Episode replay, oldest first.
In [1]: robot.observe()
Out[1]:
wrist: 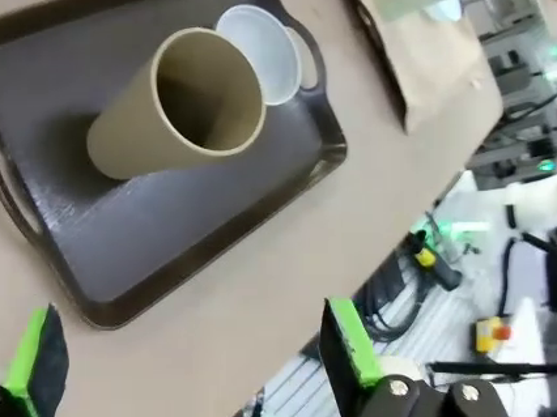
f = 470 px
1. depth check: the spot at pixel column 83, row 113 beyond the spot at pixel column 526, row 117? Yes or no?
no
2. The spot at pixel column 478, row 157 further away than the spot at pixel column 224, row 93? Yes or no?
yes
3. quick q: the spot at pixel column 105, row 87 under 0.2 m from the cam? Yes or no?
no
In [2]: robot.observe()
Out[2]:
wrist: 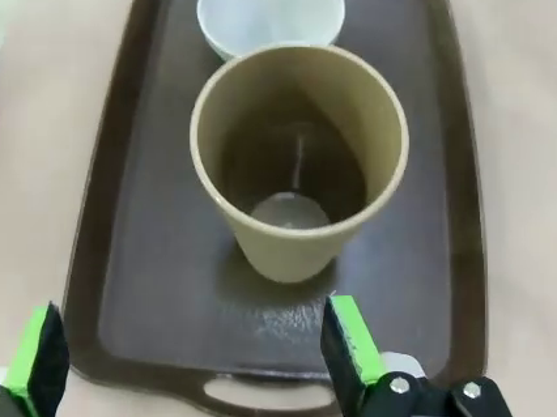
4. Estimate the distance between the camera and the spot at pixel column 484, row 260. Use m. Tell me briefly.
Roughly 0.305 m from the viewpoint.
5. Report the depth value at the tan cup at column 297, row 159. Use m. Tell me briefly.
About 0.299 m from the camera.
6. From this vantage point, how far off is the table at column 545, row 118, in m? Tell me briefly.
Estimated at 0.381 m.
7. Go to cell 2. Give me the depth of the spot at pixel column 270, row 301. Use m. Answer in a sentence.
The camera is 0.322 m from the spot at pixel column 270, row 301.
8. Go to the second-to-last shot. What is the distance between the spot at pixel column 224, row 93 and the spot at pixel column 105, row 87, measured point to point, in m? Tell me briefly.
It comes to 0.141 m.
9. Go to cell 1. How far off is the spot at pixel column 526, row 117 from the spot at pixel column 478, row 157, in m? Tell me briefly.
About 0.368 m, straight-line.
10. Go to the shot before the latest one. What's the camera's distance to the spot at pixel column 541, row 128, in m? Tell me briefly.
It's roughly 2.175 m from the lens.
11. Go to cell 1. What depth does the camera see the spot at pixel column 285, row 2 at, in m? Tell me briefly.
About 0.600 m from the camera.
